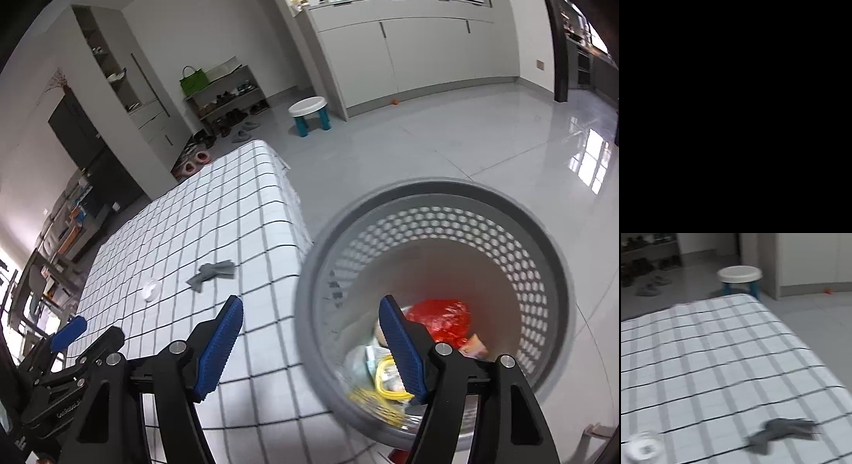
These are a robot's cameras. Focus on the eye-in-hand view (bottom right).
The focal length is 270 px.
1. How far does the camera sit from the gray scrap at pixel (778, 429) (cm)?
Around 24.9 cm
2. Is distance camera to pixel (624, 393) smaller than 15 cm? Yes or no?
No
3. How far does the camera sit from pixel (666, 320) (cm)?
Around 50.1 cm
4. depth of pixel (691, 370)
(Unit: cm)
Around 36.2 cm
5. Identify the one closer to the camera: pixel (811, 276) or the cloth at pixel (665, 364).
The cloth at pixel (665, 364)
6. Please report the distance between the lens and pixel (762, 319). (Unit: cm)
Around 47.8 cm
